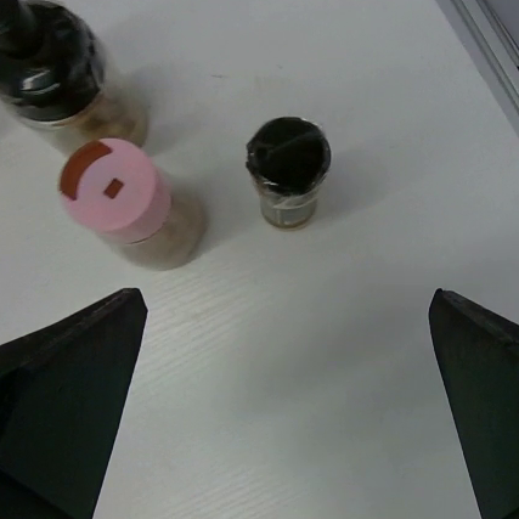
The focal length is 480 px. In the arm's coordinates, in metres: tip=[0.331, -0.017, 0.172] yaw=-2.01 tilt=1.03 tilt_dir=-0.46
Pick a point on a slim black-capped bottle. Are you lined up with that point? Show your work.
Slim black-capped bottle: pixel (288, 167)
Going straight down, the gripper lands at: (281, 310)
Offset right in the picture ≈ 0.003 m
Offset up in the picture ≈ 0.066 m
Picture right, in the arm's axes = (cos(yaw), sin(yaw)) = (cos(-2.01), sin(-2.01)) = (-0.425, -0.905)
Picture up, in the arm's axes = (-sin(yaw), cos(yaw)) = (0.905, -0.425)
Move = offset right · picture right + offset up · picture up = 0.003 · (-0.425, -0.905) + 0.066 · (0.905, -0.425) = (0.058, -0.031) m
Goal = tip + move = (0.331, -0.017) + (0.058, -0.031) = (0.389, -0.048) m
Length of the move = √(0.058² + (-0.031)²) = 0.066 m
Lined up (within 0.02 m)? 0.066 ≥ 0.02, so no
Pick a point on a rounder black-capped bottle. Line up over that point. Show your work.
Rounder black-capped bottle: pixel (46, 65)
Going straight down, the gripper lands at: (281, 310)
Offset right in the picture ≈ -0.114 m
Offset up in the picture ≈ 0.116 m
Picture right, in the arm's axes = (cos(yaw), sin(yaw)) = (cos(-2.01), sin(-2.01)) = (-0.425, -0.905)
Picture up, in the arm's axes = (-sin(yaw), cos(yaw)) = (0.905, -0.425)
Move = offset right · picture right + offset up · picture up = -0.114 · (-0.425, -0.905) + 0.116 · (0.905, -0.425) = (0.153, 0.054) m
Goal = tip + move = (0.331, -0.017) + (0.153, 0.054) = (0.484, 0.037) m
Length of the move = √(0.153² + 0.054²) = 0.162 m
Already lined up (within 0.02 m)? 0.162 ≥ 0.02, so no
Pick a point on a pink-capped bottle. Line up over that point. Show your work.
Pink-capped bottle: pixel (124, 198)
Going straight down, the gripper lands at: (281, 310)
Offset right in the picture ≈ -0.074 m
Offset up in the picture ≈ 0.049 m
Picture right, in the arm's axes = (cos(yaw), sin(yaw)) = (cos(-2.01), sin(-2.01)) = (-0.425, -0.905)
Picture up, in the arm's axes = (-sin(yaw), cos(yaw)) = (0.905, -0.425)
Move = offset right · picture right + offset up · picture up = -0.074 · (-0.425, -0.905) + 0.049 · (0.905, -0.425) = (0.076, 0.046) m
Goal = tip + move = (0.331, -0.017) + (0.076, 0.046) = (0.407, 0.029) m
Length of the move = √(0.076² + 0.046²) = 0.089 m
Already lined up (within 0.02 m)? 0.089 ≥ 0.02, so no
